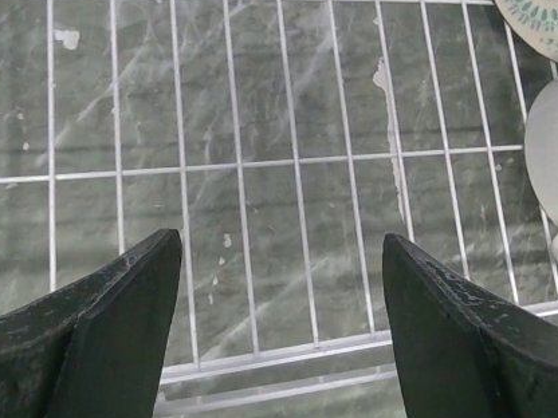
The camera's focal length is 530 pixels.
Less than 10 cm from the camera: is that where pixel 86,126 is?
no
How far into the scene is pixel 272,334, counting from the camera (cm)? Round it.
27 cm
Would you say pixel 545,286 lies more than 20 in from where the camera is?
no
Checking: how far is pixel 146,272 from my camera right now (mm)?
118 mm
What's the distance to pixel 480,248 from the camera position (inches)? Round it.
12 in
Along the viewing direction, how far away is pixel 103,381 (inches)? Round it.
4 in
